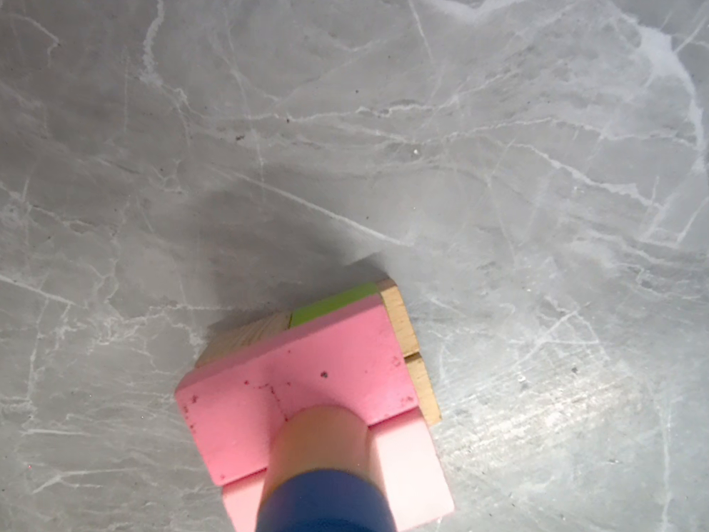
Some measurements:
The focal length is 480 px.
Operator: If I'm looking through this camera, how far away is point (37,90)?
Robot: 16.6 cm.
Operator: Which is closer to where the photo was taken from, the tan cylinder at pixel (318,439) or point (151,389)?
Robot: The tan cylinder at pixel (318,439).
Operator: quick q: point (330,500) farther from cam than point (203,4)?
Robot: No.
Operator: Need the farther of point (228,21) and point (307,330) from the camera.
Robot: Point (228,21).
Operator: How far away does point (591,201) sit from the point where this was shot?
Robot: 18.6 cm.
